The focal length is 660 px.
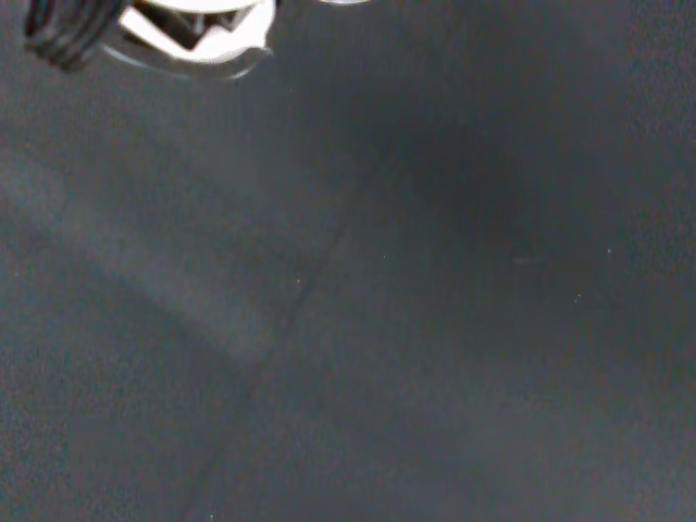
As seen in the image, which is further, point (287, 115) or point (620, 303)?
point (620, 303)

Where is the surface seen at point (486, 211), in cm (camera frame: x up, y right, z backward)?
(3.4, 9.1, -44.6)

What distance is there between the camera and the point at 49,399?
282 millimetres

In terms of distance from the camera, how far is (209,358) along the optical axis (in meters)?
0.321

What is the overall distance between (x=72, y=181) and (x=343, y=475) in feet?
0.639

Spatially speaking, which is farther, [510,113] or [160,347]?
[510,113]

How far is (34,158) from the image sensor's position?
310 mm

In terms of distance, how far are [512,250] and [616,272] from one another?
0.099 m

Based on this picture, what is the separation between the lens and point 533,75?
0.518 m

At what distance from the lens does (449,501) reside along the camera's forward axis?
0.362 m

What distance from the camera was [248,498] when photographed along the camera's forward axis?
1.015 feet

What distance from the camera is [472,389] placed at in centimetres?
39.3

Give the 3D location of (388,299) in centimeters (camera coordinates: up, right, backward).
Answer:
(-2.2, 2.2, -38.4)

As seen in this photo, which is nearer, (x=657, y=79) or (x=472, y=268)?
(x=472, y=268)

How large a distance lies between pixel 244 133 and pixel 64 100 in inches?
3.61

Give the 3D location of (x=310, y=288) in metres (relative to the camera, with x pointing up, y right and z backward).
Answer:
(-0.015, -0.022, -0.361)

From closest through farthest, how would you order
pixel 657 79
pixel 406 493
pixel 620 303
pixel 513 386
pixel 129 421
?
1. pixel 129 421
2. pixel 406 493
3. pixel 513 386
4. pixel 620 303
5. pixel 657 79

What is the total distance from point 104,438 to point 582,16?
0.508m

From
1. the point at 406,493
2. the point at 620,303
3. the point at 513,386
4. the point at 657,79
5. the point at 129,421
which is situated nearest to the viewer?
the point at 129,421

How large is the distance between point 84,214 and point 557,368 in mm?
299

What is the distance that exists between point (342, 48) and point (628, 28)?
32.4cm

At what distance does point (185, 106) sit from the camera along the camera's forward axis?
358mm

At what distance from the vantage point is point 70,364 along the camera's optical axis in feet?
0.951
